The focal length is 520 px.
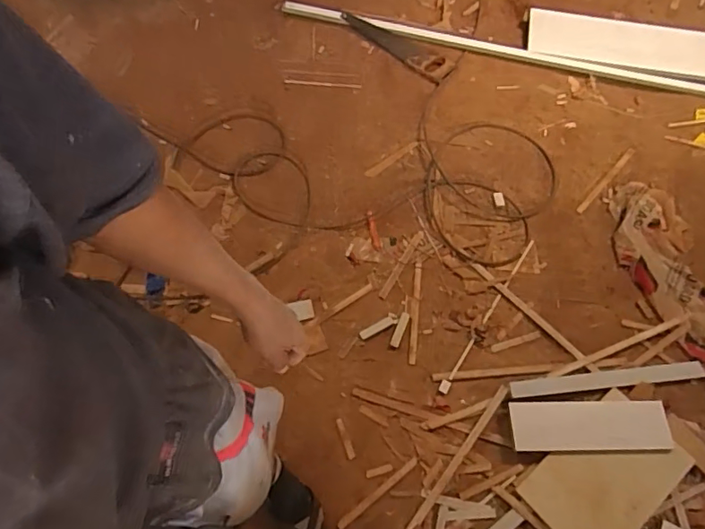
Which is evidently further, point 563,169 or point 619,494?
point 563,169

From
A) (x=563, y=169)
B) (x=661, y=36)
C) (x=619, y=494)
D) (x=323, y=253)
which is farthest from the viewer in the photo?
(x=661, y=36)

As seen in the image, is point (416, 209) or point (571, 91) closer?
point (416, 209)

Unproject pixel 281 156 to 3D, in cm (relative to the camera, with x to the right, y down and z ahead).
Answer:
(-20.4, -31.0, 150.1)

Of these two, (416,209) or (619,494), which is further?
(416,209)

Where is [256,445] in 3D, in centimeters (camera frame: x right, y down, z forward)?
(-12.1, 22.9, 65.4)

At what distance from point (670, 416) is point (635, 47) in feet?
3.85

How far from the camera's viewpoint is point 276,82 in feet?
5.21

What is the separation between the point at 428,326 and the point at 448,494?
393 mm

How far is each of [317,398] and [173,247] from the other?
0.89m

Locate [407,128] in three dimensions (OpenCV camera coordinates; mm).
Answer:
(162, -403, 1555)

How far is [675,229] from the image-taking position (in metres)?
1.46

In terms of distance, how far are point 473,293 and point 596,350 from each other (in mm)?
326

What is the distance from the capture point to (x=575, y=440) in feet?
3.82

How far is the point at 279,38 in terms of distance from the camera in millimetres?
1645

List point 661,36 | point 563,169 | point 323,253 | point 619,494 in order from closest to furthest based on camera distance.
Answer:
1. point 619,494
2. point 323,253
3. point 563,169
4. point 661,36

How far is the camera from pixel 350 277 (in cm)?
137.2

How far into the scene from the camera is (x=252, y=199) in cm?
145.6

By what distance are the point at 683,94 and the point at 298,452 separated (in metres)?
1.58

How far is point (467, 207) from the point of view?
147.0cm

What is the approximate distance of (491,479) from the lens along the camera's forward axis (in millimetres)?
1165

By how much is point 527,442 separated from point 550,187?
73.0cm

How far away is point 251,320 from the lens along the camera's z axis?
51.6cm
